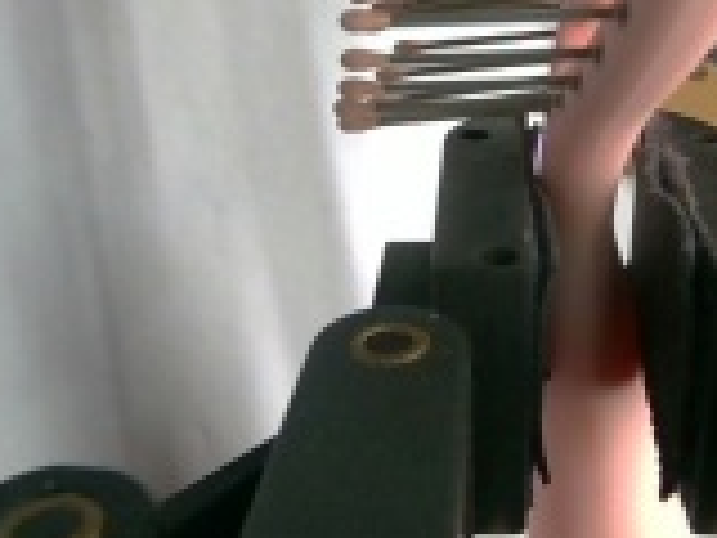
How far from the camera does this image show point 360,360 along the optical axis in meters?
0.07

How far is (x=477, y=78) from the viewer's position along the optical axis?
0.337 feet

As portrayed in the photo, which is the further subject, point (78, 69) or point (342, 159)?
point (342, 159)

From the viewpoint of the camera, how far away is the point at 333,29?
152mm

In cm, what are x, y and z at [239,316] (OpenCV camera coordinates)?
(-1.4, 0.6, 12.8)

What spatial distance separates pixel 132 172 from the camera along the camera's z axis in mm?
116

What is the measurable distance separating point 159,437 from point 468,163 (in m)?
0.05

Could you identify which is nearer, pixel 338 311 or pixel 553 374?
pixel 553 374

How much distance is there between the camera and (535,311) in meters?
0.08

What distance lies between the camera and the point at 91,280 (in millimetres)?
110

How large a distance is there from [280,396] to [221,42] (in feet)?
0.15

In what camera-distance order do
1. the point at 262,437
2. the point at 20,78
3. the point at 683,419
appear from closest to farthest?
the point at 683,419
the point at 20,78
the point at 262,437

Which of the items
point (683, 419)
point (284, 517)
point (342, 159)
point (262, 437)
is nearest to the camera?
point (284, 517)

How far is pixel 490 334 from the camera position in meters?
0.08

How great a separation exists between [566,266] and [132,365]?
0.05 meters

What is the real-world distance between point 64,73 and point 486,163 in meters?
0.05

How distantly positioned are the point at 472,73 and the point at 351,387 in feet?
0.15

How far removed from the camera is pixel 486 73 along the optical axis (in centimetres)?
10.2

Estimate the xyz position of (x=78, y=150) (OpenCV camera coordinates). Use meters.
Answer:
(-0.030, -0.013, 0.110)

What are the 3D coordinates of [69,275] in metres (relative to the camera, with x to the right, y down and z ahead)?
(-0.030, 0.000, 0.108)

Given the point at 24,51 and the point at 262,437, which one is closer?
the point at 24,51

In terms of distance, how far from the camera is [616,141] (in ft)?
0.29
